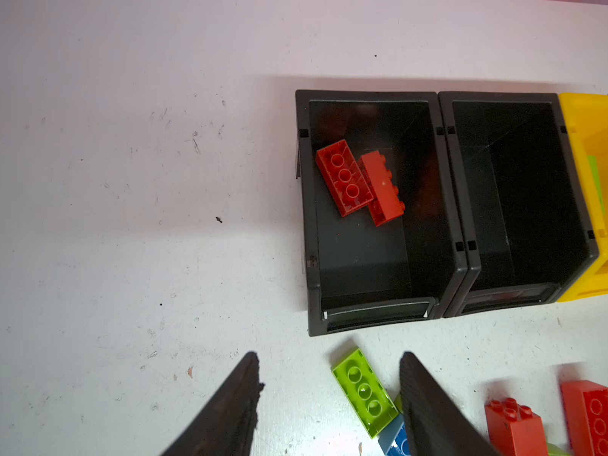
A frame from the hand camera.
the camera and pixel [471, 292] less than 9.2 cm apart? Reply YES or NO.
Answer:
NO
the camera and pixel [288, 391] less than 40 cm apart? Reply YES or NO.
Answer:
YES
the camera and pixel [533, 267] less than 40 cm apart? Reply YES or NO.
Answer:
YES
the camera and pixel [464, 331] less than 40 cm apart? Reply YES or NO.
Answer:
YES
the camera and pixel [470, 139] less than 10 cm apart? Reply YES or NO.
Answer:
NO
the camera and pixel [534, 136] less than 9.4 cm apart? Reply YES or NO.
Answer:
NO
